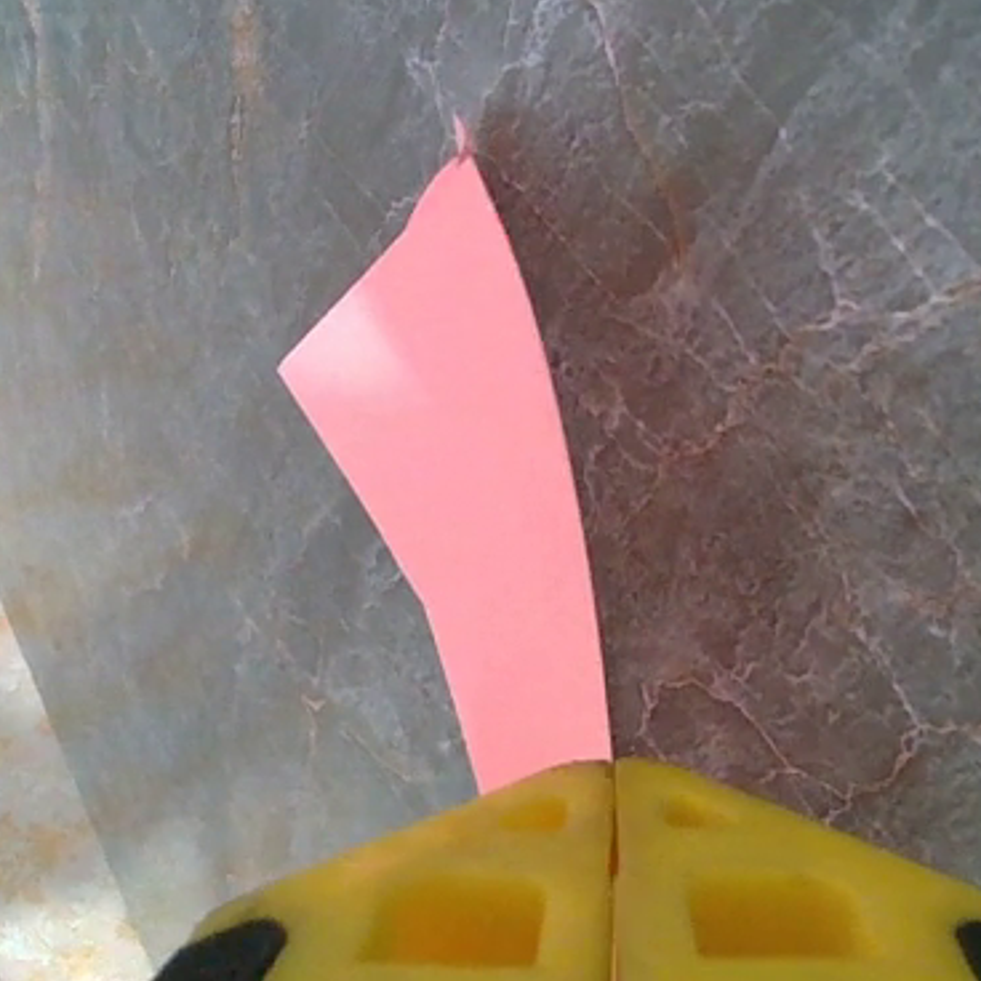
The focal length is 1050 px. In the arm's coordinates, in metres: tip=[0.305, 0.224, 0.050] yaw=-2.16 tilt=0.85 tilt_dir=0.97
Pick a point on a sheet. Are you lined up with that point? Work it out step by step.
Sheet: at (462, 483)
Going straight down, the gripper lands at: (850, 655)
Error right in the image ≈ -0.071 m
Error up in the image ≈ -0.008 m, after correcting for the viewing angle (in raw pixels, the point is above the landing spot)
Image right, in the arm's axes = (cos(yaw), sin(yaw)) = (cos(-2.16), sin(-2.16)) = (-0.556, -0.831)
Image up, in the arm's axes = (-sin(yaw), cos(yaw)) = (0.831, -0.556)
Move = error right × image right + error up × image up = -0.071 × (-0.556, -0.831) + (-0.008) × (0.831, -0.556) = (0.033, 0.063) m
Goal = tip + move = (0.305, 0.224) + (0.033, 0.063) = (0.338, 0.287) m
Length of the move = √(0.033² + 0.063²) = 0.071 m
Lined up (within 0.02 m)? 0.071 ≥ 0.02, so no
